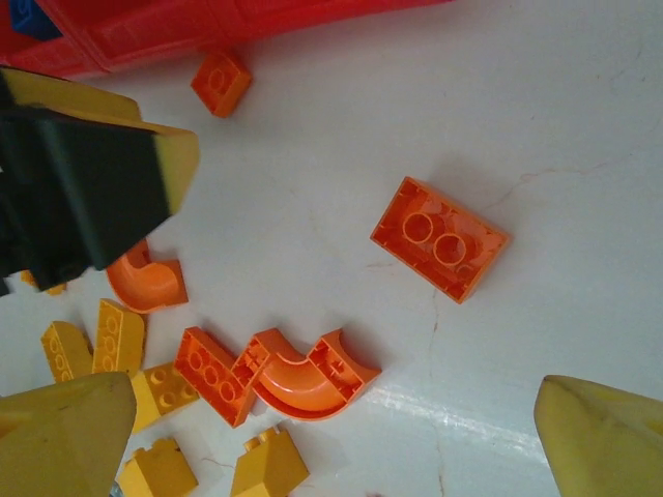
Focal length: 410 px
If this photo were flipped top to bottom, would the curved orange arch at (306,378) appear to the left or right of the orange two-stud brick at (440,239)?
left

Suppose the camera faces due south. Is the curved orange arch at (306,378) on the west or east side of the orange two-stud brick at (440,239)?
east

